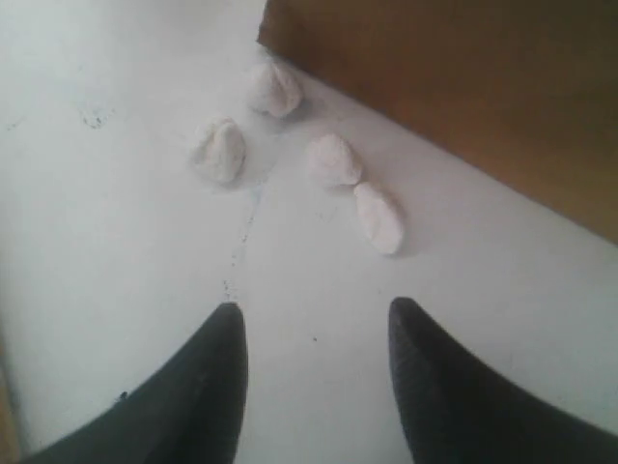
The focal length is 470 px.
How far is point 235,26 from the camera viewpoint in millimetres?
175

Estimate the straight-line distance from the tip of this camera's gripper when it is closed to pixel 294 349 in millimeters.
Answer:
49

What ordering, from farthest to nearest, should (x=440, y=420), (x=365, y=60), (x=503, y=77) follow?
(x=365, y=60) > (x=503, y=77) > (x=440, y=420)

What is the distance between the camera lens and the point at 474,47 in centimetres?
12.1

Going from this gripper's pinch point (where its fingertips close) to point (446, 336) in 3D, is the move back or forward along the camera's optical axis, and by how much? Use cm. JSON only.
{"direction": "back", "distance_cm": 2.5}

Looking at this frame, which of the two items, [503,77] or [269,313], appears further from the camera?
[269,313]

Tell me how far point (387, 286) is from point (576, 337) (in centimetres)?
7.7

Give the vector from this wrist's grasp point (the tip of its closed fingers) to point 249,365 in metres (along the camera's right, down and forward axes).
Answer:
(-0.022, 0.019, 0.044)

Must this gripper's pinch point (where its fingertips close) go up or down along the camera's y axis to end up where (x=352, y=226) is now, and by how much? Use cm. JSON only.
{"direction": "up", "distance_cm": 2.8}

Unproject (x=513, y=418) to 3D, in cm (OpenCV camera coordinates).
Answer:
(2.9, 2.9, 6.8)

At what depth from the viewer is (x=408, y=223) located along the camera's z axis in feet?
0.582

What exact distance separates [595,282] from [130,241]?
17.4cm

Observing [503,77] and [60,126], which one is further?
[60,126]

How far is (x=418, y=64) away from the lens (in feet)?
0.458

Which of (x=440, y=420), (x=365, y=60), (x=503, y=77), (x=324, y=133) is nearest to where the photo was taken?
(x=440, y=420)

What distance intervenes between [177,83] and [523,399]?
14.5 centimetres

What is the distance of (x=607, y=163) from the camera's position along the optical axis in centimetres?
14.2

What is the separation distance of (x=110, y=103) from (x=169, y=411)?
4.89 inches

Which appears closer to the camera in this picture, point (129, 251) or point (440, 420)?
point (440, 420)

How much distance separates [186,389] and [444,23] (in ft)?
0.330

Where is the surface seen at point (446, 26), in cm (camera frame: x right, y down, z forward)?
(3.4, -4.6, 11.9)

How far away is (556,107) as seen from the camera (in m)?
0.129

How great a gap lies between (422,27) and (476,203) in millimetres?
81

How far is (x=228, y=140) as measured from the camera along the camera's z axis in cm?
16.5

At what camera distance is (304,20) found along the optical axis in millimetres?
152

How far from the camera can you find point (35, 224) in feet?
0.522

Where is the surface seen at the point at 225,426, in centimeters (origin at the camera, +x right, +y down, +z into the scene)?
(-1.7, 4.4, 9.7)
